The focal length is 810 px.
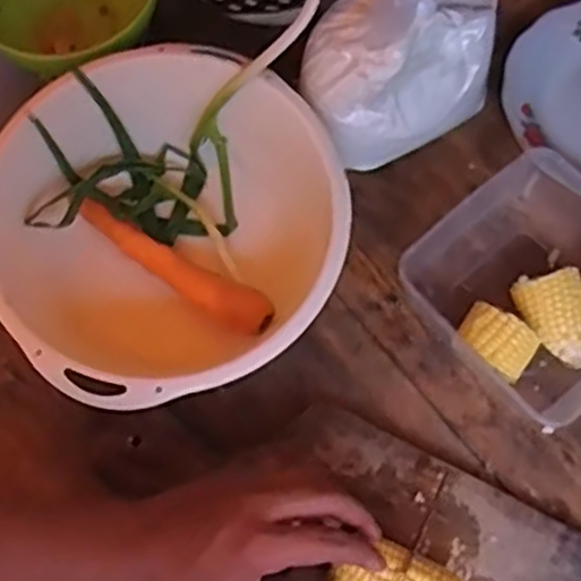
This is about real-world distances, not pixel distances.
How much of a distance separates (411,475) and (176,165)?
29.2 centimetres

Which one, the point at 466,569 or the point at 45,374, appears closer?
the point at 45,374

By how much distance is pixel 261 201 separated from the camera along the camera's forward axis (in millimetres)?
602

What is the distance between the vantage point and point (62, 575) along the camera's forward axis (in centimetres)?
42.0

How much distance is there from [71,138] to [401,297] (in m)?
0.28

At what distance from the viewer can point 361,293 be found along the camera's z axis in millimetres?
614

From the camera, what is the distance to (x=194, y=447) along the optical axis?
0.56 meters

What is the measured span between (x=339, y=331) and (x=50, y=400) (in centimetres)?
21.5

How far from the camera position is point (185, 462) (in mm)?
560

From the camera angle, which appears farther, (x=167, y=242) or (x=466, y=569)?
(x=167, y=242)

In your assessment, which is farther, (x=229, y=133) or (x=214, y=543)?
(x=229, y=133)

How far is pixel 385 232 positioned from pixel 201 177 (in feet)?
0.50

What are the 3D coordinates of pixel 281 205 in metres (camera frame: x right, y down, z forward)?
(-0.007, -0.062, 0.581)

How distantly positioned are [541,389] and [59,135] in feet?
1.30

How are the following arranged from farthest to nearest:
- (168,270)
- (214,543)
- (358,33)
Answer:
(168,270), (358,33), (214,543)

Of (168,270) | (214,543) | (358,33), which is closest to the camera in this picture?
(214,543)

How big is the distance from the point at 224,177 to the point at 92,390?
0.691ft

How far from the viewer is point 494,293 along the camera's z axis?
2.010ft

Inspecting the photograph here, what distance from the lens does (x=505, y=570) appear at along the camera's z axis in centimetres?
54.8

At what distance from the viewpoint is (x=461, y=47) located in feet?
1.90

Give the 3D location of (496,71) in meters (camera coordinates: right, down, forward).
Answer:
(0.167, -0.179, 0.664)

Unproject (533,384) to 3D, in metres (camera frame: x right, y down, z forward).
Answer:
(0.176, 0.068, 0.599)

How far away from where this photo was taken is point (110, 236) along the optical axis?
586 mm
